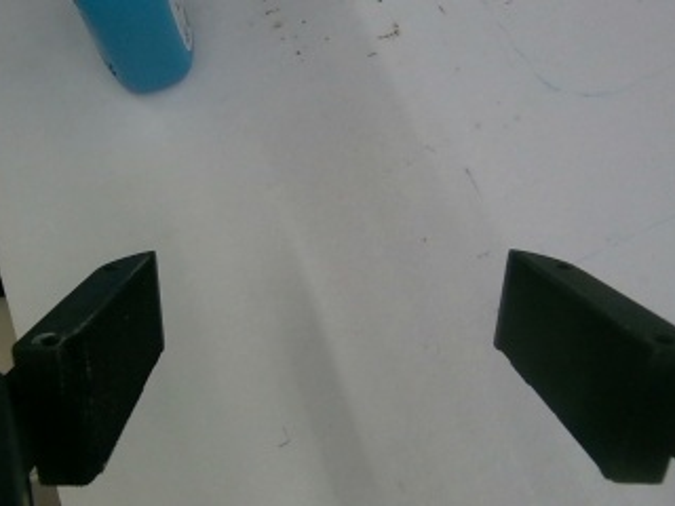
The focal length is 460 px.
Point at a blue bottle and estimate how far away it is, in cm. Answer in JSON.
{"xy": [142, 32], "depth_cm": 20.7}
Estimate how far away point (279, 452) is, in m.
0.201
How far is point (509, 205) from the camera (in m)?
0.229
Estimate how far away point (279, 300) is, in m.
0.219
